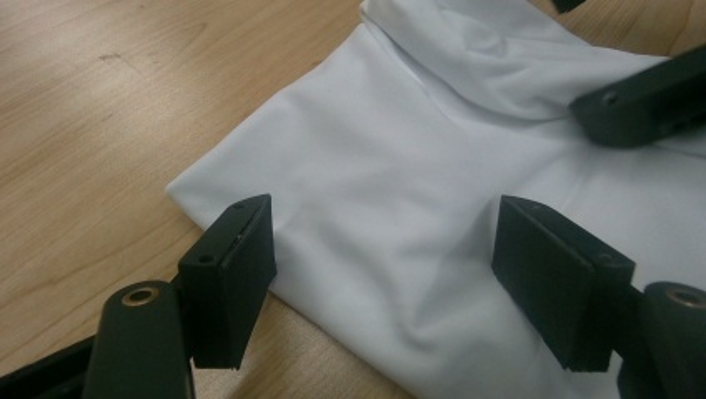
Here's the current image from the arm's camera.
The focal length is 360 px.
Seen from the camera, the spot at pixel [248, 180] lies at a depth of eleven centimetres.
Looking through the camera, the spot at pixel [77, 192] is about twelve centimetres away.
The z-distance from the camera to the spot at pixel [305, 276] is nine centimetres.
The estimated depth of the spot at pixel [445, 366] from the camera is eight centimetres.
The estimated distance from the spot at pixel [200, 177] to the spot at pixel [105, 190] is four centimetres.
